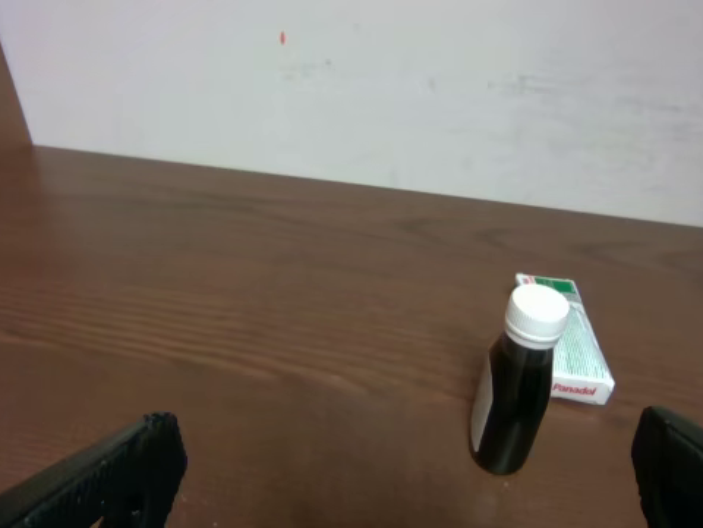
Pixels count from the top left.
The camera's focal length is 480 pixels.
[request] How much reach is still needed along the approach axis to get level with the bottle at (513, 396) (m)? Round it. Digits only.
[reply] 0.12
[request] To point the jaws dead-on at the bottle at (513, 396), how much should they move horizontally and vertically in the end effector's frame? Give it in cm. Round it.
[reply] 6 to the right; 10 down
